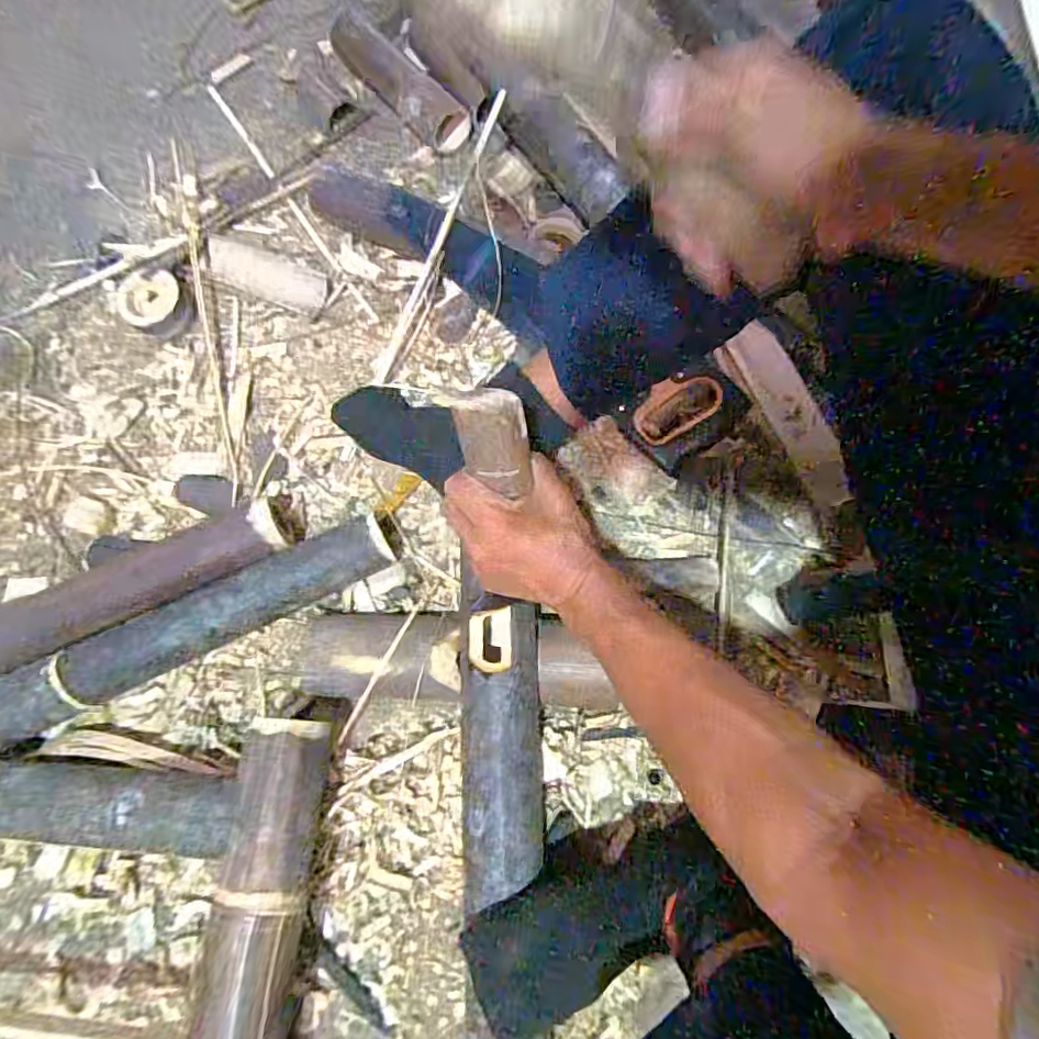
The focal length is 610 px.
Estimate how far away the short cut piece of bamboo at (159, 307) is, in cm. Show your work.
Endpoints: (115, 303), (193, 303)
Real size ≈ 9.0 cm
Size in the image = 193 - 115 = 78 px
Distance from the camera = focal length · real size / size in the image = 610 · 9.0 / 78 = 70.4 cm
